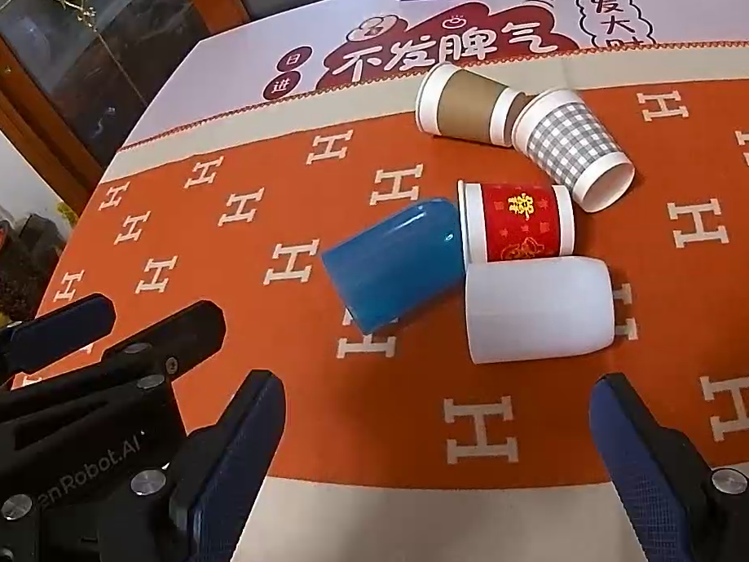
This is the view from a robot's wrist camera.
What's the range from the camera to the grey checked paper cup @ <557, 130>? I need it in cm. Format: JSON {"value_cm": 37}
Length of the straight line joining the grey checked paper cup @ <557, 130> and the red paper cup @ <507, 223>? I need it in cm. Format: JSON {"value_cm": 9}
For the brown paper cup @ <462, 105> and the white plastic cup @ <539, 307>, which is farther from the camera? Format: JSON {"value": "brown paper cup"}
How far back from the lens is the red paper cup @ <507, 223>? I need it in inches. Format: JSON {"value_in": 13}
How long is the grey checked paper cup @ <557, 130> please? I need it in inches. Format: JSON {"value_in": 4}
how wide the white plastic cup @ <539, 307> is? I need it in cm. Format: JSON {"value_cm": 6}
